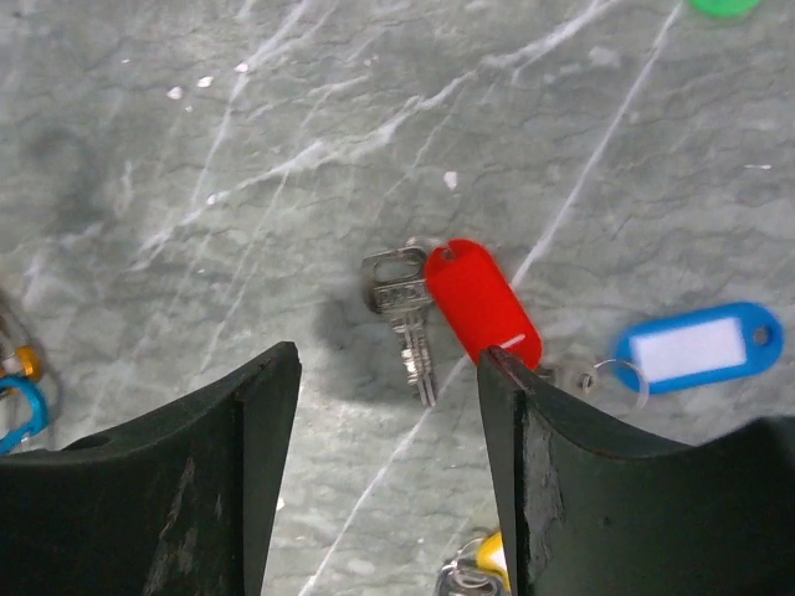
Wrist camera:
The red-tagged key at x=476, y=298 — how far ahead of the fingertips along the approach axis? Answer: 1.0 cm ahead.
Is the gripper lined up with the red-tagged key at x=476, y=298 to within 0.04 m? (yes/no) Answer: yes
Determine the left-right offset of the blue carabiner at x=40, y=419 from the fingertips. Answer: From here, 13.4 cm to the left.
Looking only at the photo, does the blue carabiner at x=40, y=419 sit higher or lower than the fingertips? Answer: The blue carabiner at x=40, y=419 is lower in the photo.
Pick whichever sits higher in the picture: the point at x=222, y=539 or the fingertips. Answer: The fingertips are higher in the picture.
